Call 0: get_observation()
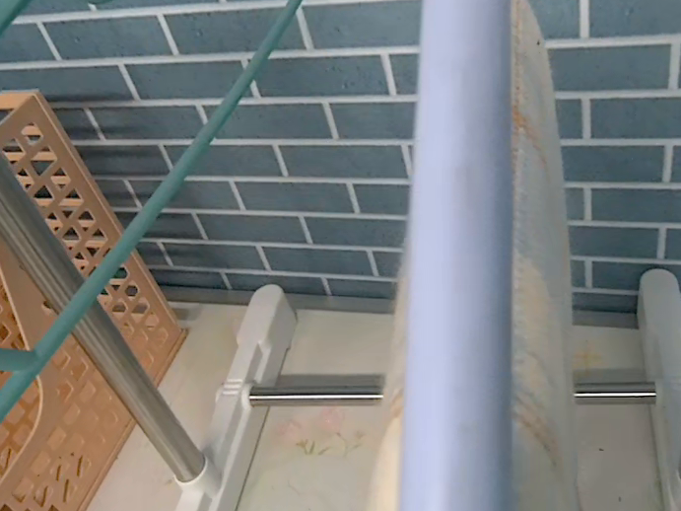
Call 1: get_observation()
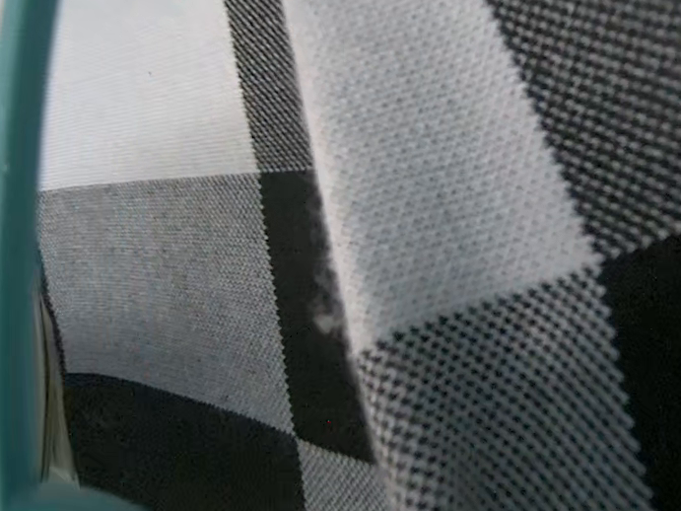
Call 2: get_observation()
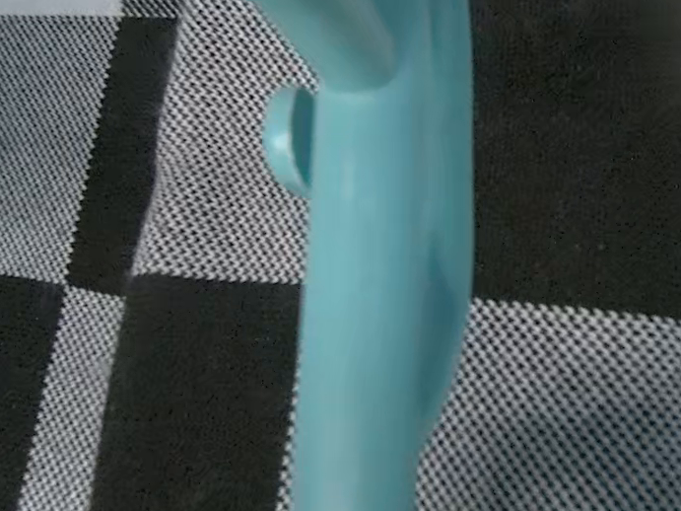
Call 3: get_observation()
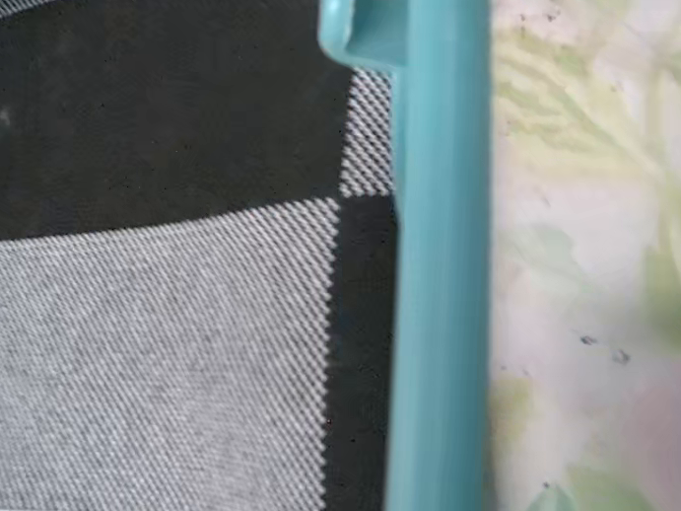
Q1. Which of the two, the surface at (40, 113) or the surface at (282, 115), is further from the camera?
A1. the surface at (40, 113)

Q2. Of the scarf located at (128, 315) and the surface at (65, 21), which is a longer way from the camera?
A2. the surface at (65, 21)

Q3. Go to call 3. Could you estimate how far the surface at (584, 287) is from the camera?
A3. 15.4 centimeters

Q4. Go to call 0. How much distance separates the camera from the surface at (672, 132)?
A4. 48.1 centimeters

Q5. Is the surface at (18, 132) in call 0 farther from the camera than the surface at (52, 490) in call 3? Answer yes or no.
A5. yes

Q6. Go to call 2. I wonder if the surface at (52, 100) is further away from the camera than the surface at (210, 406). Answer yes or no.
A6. yes

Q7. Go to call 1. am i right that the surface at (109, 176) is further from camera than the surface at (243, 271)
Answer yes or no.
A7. yes

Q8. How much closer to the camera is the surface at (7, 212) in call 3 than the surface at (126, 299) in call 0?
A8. 44.4 centimeters

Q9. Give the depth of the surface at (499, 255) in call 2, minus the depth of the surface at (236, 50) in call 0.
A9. -43.0 centimeters

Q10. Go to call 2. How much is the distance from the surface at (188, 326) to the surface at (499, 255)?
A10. 6.9 centimeters

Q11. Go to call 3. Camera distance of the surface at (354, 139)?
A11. 16.9 centimeters

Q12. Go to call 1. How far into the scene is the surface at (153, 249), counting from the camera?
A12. 23.6 centimeters

